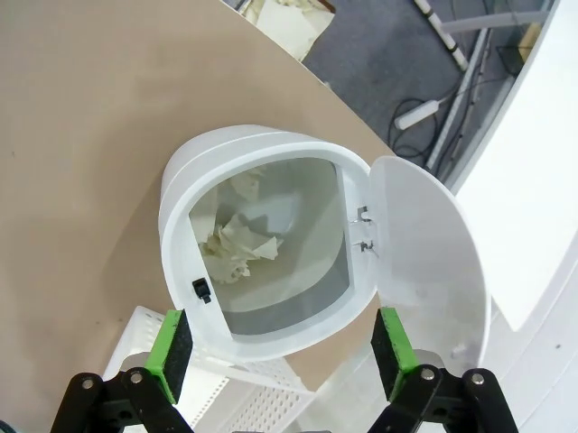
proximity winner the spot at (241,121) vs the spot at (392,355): The spot at (392,355)
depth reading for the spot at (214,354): 7.2 inches
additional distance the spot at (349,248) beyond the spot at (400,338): 4.0 inches
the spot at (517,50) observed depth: 60.4 inches
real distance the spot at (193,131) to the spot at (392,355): 9.2 inches
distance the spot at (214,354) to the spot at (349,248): 4.2 inches
